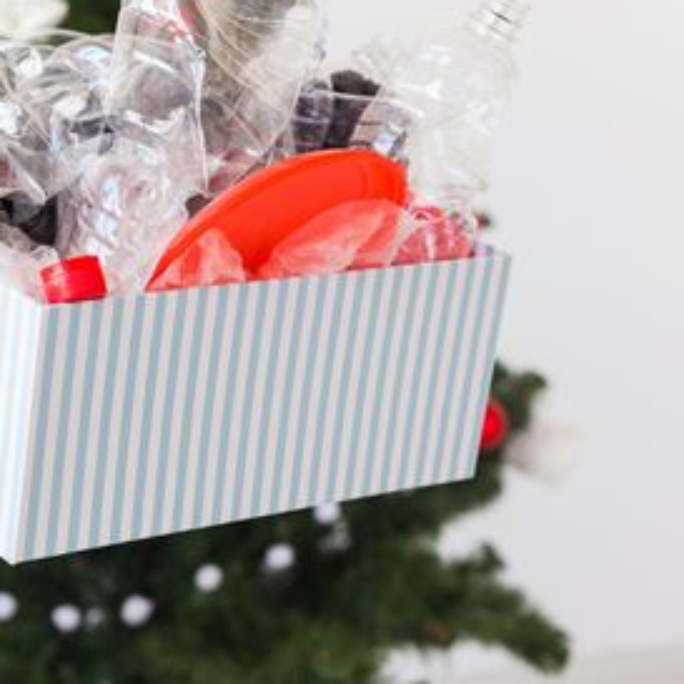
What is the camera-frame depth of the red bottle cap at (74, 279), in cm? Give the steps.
Edge pixels: (40, 280), (105, 280)
True size across the line of sight ≈ 4.2 cm
Size in the image = 105 - 40 = 65 px
Focal length ≈ 3030 px
Distance from the camera = focal length · true size / size in the image = 3030 · 4.2 / 65 = 195.8 cm
